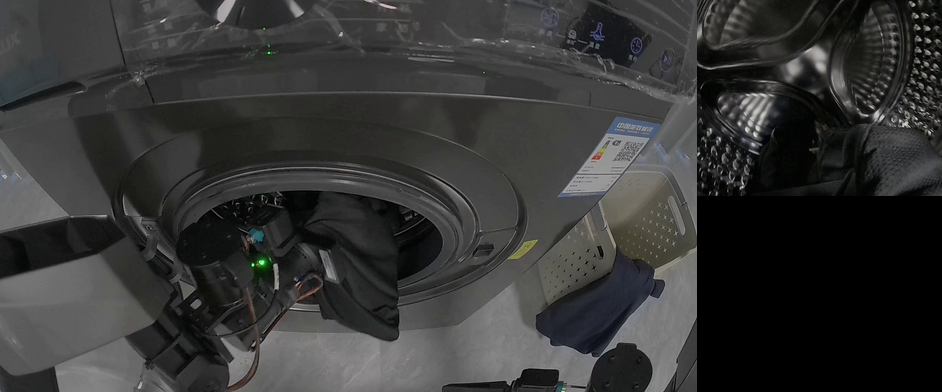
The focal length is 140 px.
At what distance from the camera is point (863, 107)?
0.356m

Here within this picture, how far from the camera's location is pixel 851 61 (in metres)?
0.285

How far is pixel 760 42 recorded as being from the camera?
24.6cm

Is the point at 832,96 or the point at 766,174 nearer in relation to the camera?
the point at 766,174

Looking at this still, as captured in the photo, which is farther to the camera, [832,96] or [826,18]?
[832,96]

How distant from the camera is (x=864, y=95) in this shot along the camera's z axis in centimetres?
34.5

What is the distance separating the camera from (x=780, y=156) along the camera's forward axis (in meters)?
0.236

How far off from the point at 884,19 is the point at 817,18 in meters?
0.161

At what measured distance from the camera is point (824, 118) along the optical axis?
31.9 centimetres

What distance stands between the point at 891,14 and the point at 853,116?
27.0cm

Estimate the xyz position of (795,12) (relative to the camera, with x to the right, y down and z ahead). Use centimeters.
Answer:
(-5.1, -15.1, 23.3)

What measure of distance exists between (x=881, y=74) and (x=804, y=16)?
0.236 metres

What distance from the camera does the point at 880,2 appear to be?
0.246m

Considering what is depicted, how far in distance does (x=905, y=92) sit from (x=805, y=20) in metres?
0.295

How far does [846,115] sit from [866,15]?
0.230 m

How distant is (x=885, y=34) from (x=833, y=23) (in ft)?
0.480

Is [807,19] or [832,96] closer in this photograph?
[807,19]

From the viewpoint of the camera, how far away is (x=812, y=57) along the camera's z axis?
26.0 cm

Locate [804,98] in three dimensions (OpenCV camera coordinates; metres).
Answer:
(-0.031, 0.001, 0.299)

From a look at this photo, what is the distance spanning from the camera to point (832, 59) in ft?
0.868

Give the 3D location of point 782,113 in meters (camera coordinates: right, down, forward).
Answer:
(-0.082, 0.033, 0.314)
